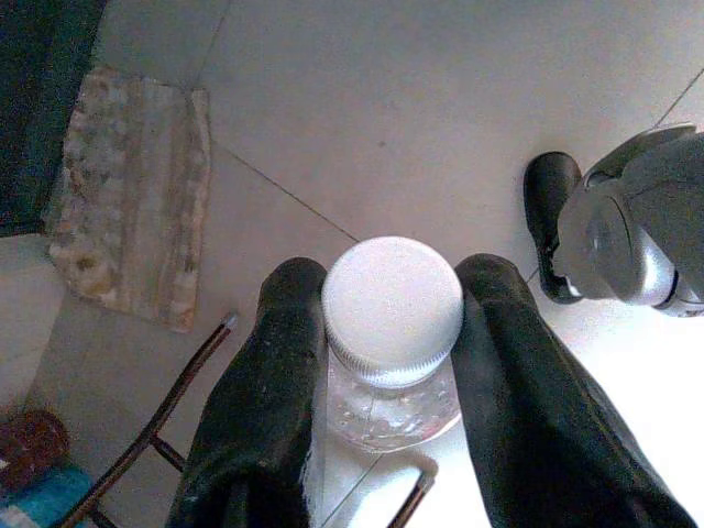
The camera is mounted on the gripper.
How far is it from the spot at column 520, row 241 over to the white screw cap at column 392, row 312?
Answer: 56.6 centimetres
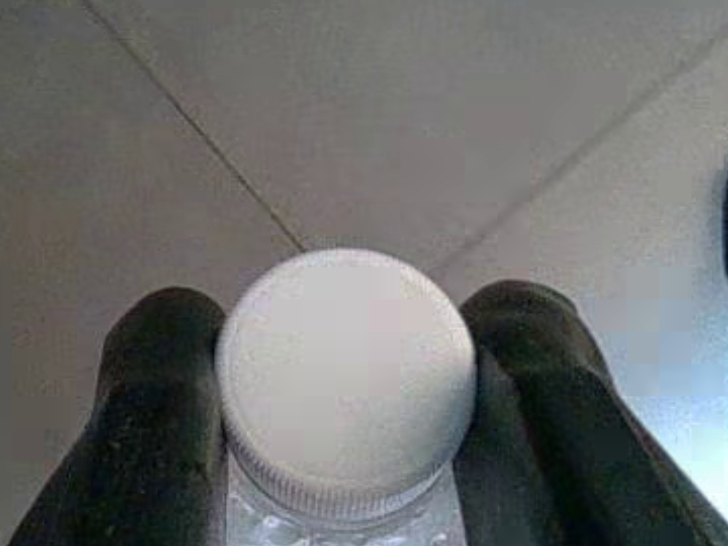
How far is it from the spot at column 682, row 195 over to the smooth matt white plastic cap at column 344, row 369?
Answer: 56.1 centimetres
